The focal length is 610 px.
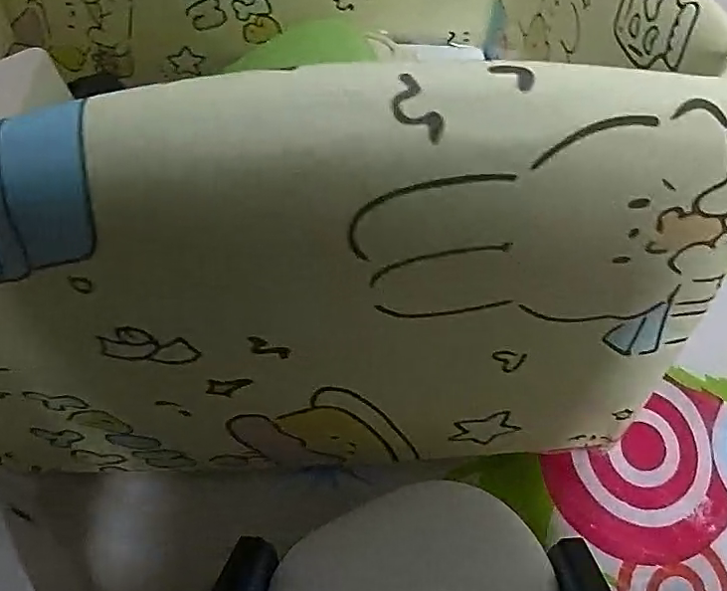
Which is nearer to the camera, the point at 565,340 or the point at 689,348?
the point at 565,340

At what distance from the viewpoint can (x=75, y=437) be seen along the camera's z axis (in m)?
0.113

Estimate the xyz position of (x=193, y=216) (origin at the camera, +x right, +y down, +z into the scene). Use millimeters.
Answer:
(-19, -9, 65)

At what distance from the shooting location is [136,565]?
0.124m

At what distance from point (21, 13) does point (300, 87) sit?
0.619 feet

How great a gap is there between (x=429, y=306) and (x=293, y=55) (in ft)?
0.359

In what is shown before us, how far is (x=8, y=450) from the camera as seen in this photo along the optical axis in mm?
119

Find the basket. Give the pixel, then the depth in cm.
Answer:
(257, 273), 7.4 cm

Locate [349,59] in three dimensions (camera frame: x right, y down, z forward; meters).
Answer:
(-0.004, -0.061, 0.150)

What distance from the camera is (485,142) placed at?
60 mm

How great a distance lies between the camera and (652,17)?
8.5 centimetres

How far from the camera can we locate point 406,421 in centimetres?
11.0

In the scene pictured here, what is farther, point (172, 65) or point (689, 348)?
point (172, 65)

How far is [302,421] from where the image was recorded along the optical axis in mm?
108

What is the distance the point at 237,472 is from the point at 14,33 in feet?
0.586

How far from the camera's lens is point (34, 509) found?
5.18 inches

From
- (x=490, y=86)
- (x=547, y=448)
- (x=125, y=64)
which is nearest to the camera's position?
(x=490, y=86)

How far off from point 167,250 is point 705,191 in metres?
0.064
